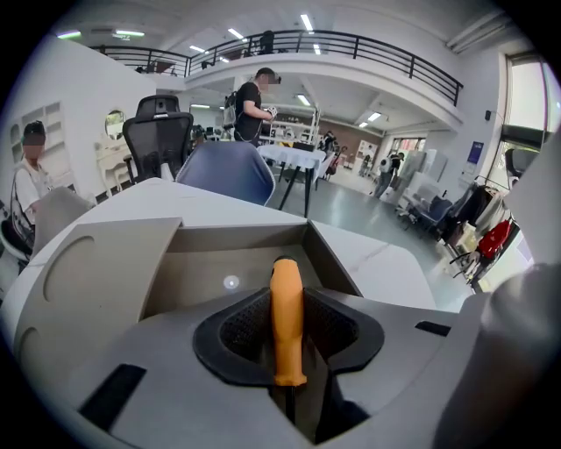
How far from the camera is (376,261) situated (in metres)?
0.17

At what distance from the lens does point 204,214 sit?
20.2cm

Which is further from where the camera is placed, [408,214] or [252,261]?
[408,214]

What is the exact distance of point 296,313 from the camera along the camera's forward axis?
82 mm

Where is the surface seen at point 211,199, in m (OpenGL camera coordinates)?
(-0.144, 0.049, -0.242)

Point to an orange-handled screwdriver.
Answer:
[287, 321]

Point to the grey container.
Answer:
[218,267]

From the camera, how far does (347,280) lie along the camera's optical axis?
0.11m

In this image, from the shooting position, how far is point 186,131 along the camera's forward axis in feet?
2.54

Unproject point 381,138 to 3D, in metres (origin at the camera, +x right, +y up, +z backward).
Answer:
(3.820, 3.386, -3.972)

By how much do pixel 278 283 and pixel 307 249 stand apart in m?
0.07

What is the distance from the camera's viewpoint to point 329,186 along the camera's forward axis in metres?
3.13

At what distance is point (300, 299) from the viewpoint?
8.9 centimetres

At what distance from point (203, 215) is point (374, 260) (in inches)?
10.93

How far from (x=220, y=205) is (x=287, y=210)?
1.50 metres

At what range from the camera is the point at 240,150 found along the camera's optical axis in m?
0.58

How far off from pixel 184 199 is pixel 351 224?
6.519 ft

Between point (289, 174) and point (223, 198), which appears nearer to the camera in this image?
point (223, 198)

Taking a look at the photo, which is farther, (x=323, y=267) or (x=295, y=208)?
(x=295, y=208)
